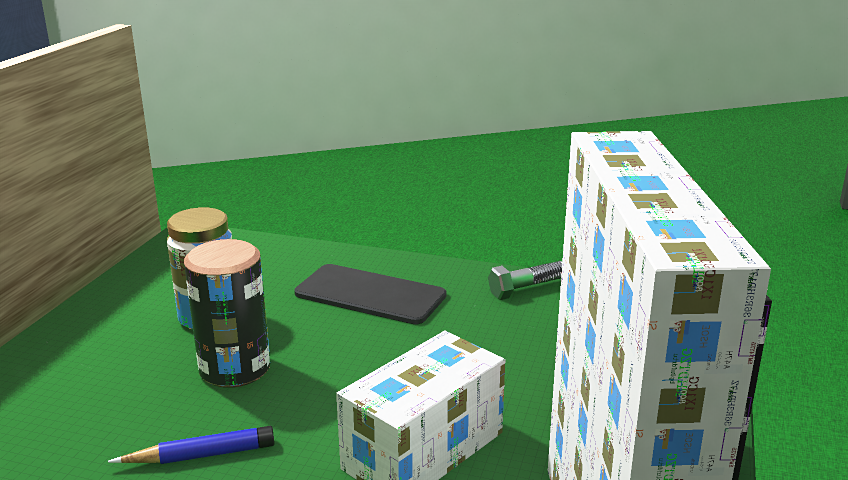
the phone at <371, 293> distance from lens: 0.939 meters
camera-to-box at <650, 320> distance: 0.405 meters
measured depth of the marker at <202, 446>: 0.699 meters
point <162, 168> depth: 3.121 meters
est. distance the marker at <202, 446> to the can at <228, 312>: 0.119 meters
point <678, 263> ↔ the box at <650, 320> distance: 0.029 meters
